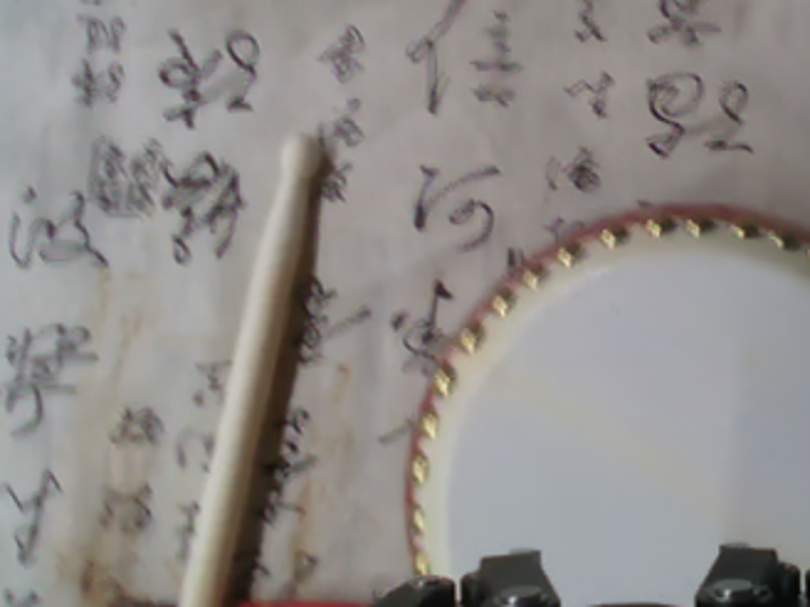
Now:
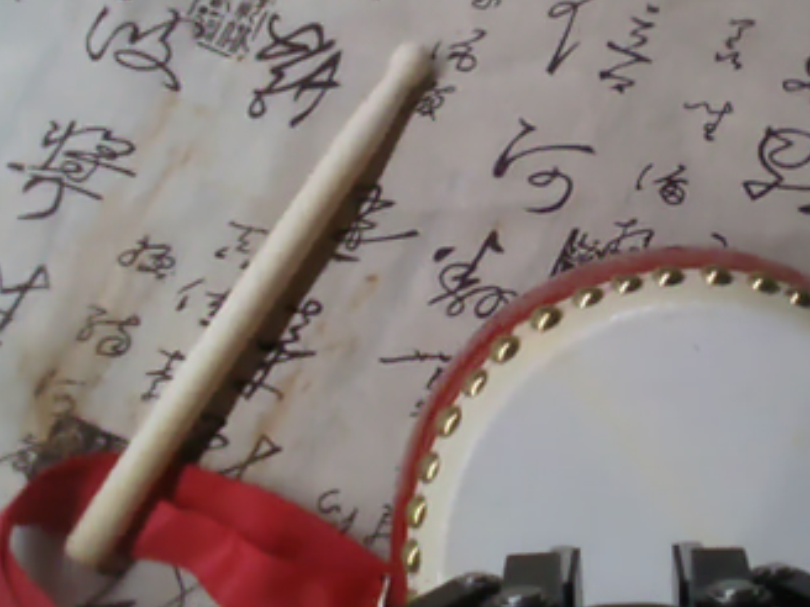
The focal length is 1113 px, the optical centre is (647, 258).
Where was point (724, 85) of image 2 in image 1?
[595, 58]
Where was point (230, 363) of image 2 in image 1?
[244, 496]
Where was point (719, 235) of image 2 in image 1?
[643, 201]
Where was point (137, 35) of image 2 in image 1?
[53, 229]
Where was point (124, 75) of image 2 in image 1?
[56, 269]
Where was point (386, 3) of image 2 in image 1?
[261, 110]
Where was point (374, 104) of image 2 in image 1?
[281, 207]
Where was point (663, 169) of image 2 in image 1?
[567, 159]
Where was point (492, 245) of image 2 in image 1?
[442, 294]
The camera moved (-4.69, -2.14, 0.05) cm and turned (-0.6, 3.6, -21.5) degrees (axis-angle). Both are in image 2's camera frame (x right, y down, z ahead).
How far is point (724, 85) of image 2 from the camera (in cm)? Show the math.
In image 1: (595, 58)
Lens distortion: small
With the camera's turn undone = (595, 58) rotated by (0.6, -3.6, 21.5) degrees = (606, 27)
Parallax in x = 606 − 724 = -118 px
Pixels from centre = 606 − 647 = -41 px
Depth = (focal length × move right − pixels from centre × move ahead) ÷ parallax = (1113 × (-4.69) − (-41) × 0.05) ÷ (-118) = (-5219.97 − (-2.05)) ÷ (-118) = -5217.92 ÷ (-118) = 44.2 cm
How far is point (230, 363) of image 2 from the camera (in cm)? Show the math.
In image 1: (244, 496)
Lens distortion: small
With the camera's turn undone = (244, 496) rotated by (0.6, -3.6, 21.5) degrees = (106, 309)
Parallax in x = 106 − 230 = -124 px
Pixels from centre = 106 − 647 = -541 px
Depth = (focal length × move right − pixels from centre × move ahead) ÷ parallax = (1113 × (-4.69) − (-541) × 0.05) ÷ (-124) = (-5219.97 − (-27.05)) ÷ (-124) = -5192.92 ÷ (-124) = 41.9 cm
